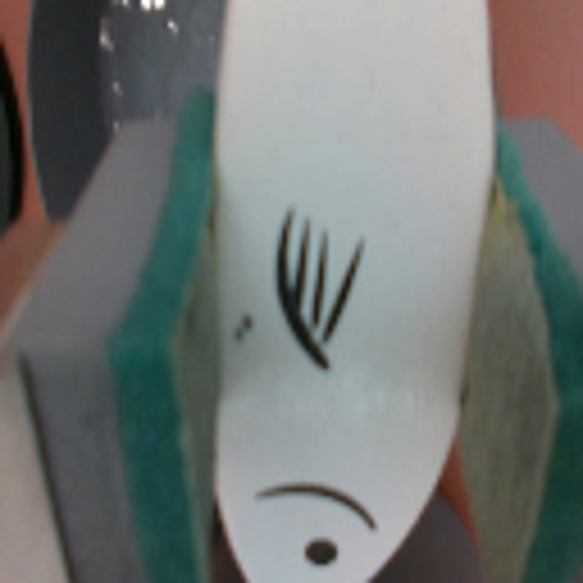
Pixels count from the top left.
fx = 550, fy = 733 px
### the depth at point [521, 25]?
24.4 cm

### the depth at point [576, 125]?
25.7 cm

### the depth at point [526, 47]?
24.7 cm

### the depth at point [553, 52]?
24.9 cm

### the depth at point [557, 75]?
25.1 cm

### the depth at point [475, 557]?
31.5 cm

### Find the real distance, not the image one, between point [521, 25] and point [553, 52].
1.8 cm

